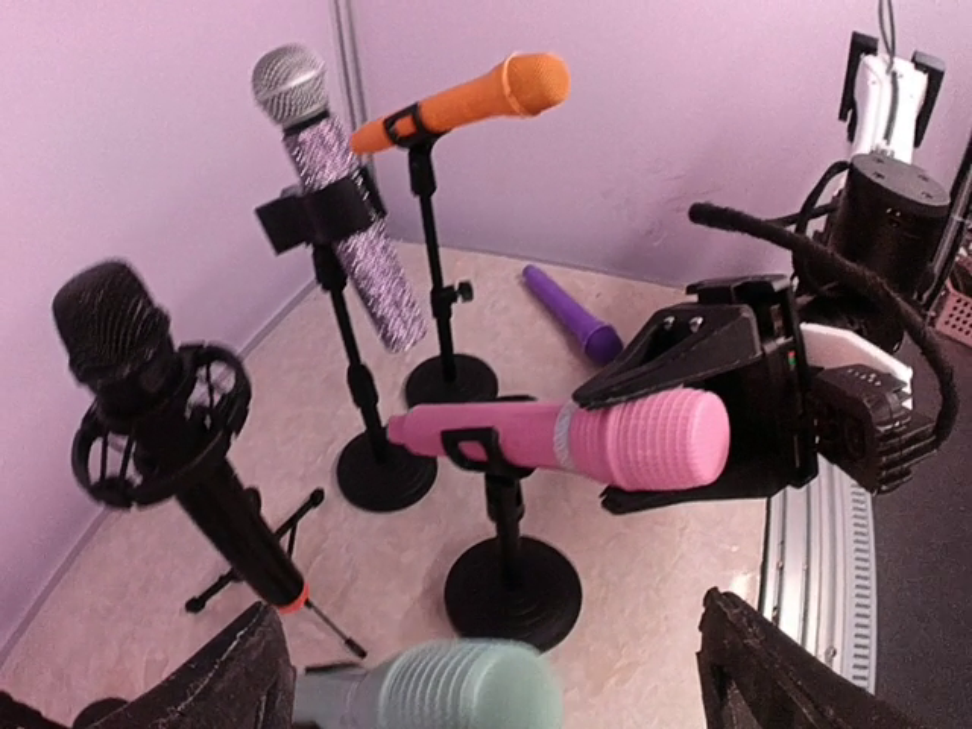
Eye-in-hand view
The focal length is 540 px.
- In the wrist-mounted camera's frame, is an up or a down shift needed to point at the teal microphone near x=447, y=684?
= down
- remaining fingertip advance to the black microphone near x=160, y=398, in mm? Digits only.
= 105
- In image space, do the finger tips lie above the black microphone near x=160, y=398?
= no
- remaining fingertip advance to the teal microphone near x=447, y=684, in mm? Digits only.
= 14
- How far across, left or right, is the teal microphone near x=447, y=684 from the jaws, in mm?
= left 12
